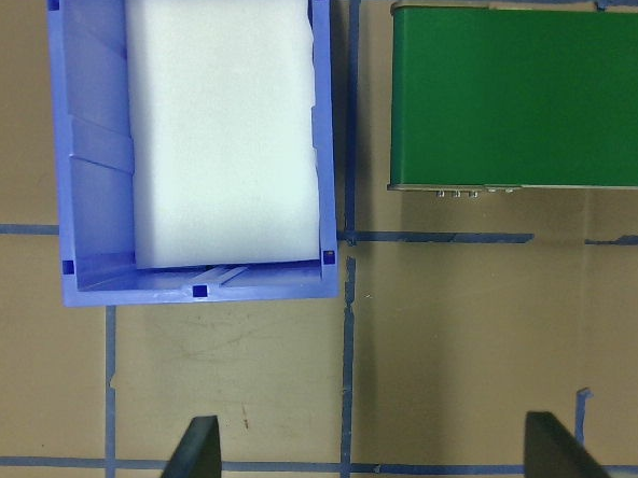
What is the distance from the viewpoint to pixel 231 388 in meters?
0.507

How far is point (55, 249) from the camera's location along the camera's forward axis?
507 millimetres

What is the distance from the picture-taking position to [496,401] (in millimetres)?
499

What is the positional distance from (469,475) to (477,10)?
443 millimetres

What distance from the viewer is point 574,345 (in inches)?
19.48

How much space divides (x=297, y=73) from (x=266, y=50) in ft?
0.120

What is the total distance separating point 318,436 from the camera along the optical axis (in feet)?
1.658

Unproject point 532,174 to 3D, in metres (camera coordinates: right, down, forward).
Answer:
(0.182, -0.054, 0.420)

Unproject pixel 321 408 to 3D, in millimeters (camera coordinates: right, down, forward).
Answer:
(3, 173, 504)

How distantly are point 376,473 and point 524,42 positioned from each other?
0.430 metres

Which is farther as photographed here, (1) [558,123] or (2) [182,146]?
(2) [182,146]

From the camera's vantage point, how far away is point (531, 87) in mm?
419

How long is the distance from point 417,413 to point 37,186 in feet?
1.464

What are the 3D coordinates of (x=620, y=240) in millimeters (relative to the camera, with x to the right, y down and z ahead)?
(301, 2, 490)

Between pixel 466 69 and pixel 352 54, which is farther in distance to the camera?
pixel 352 54

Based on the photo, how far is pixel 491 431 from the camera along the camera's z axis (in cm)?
50.0

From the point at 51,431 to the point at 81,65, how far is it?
36.6 cm

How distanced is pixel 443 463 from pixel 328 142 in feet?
1.153

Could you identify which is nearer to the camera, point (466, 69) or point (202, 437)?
point (202, 437)

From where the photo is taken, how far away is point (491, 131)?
1.378 ft

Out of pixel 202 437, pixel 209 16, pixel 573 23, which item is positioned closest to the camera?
pixel 202 437

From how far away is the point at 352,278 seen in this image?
499 millimetres

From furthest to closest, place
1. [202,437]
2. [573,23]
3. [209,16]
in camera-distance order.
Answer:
[209,16]
[573,23]
[202,437]
